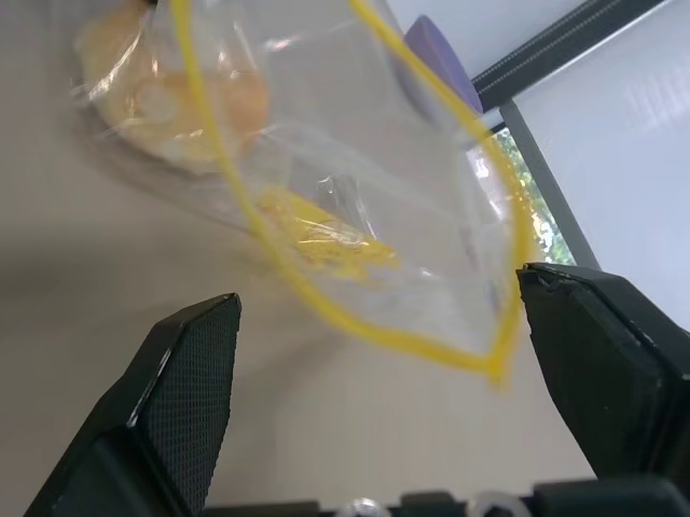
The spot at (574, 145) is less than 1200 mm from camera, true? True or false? True.
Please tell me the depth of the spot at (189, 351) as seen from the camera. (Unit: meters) 0.074
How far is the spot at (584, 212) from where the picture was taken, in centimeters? 74.6
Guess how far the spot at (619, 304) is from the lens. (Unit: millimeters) 68
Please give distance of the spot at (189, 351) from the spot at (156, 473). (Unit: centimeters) 1.9
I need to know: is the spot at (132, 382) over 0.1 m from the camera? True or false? False.
